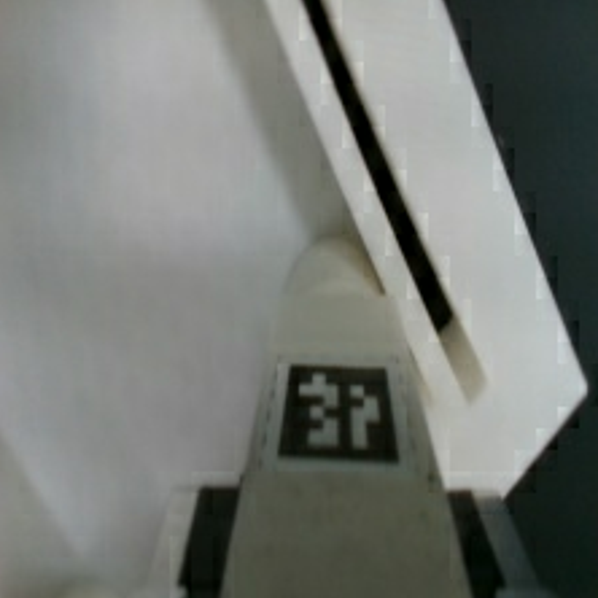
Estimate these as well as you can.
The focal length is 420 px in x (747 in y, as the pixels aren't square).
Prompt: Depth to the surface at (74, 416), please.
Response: 14.4 centimetres

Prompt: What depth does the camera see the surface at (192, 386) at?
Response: 14.2 centimetres

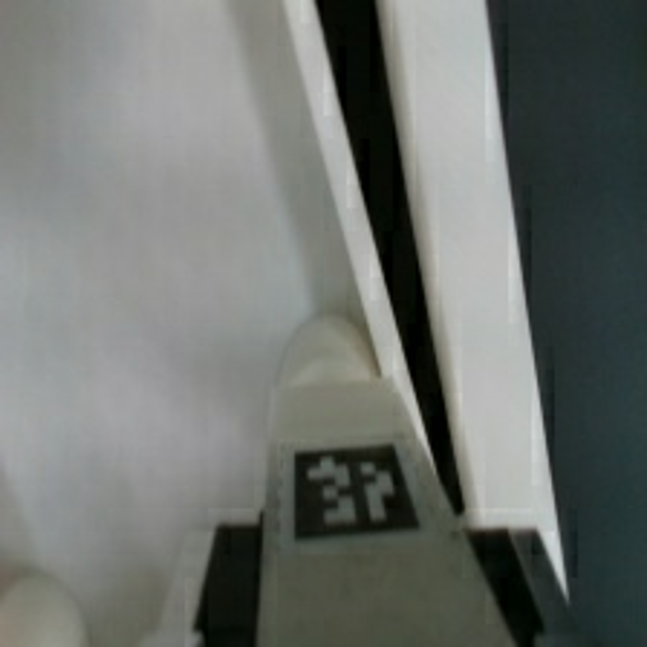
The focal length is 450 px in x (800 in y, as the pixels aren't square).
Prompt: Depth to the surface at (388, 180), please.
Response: 14.0 centimetres

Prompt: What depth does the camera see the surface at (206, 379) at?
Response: 14.9 centimetres

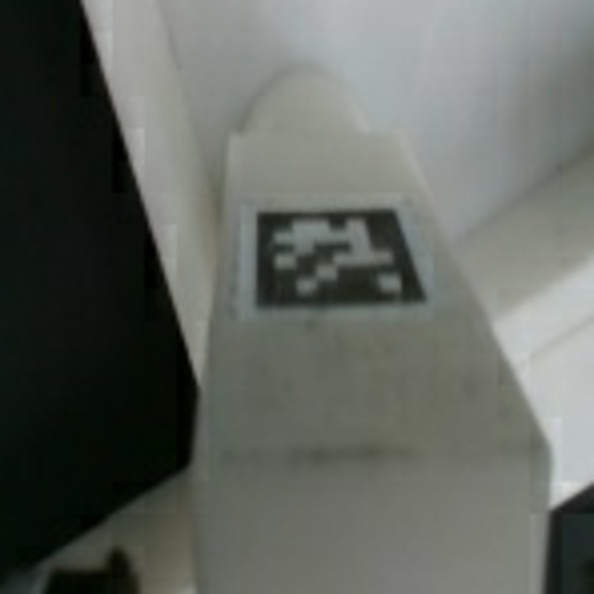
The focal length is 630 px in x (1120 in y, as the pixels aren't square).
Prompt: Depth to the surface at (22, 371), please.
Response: 14.9 centimetres

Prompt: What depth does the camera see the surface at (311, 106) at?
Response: 13.1 centimetres

